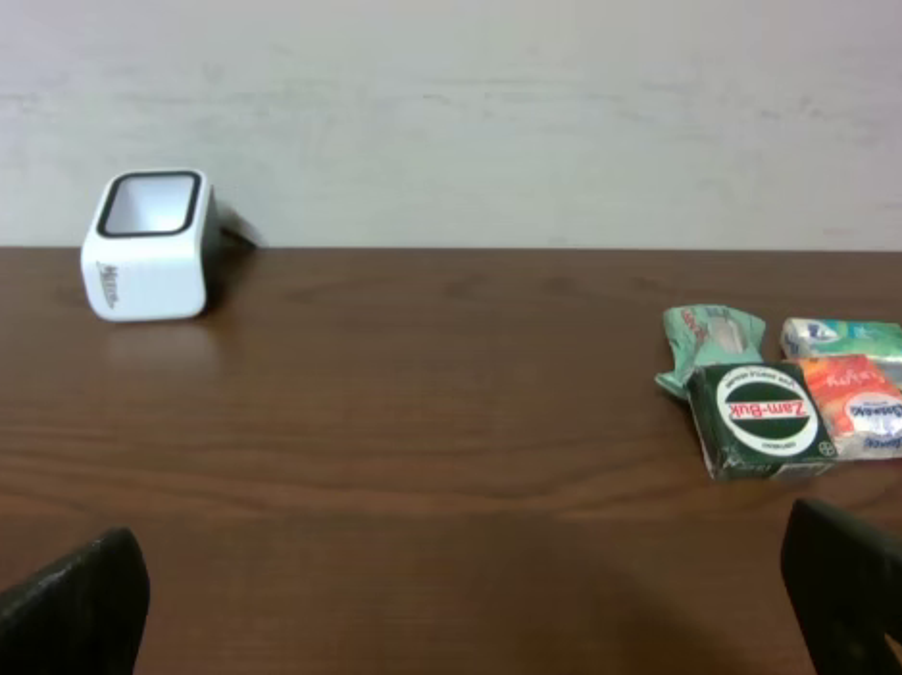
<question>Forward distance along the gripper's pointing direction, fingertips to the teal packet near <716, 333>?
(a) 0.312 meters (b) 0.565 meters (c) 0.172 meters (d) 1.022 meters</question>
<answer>a</answer>
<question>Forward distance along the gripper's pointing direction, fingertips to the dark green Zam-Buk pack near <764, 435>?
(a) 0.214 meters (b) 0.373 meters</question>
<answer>a</answer>
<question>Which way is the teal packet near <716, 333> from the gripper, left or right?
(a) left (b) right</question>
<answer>b</answer>
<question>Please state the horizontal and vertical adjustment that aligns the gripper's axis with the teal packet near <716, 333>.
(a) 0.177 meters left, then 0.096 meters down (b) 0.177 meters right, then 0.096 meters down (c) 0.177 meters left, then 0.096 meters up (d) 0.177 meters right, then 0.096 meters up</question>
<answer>b</answer>
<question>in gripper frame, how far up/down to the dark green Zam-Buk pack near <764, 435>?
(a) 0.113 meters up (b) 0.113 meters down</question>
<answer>b</answer>
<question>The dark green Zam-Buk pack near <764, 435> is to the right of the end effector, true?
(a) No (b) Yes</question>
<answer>b</answer>
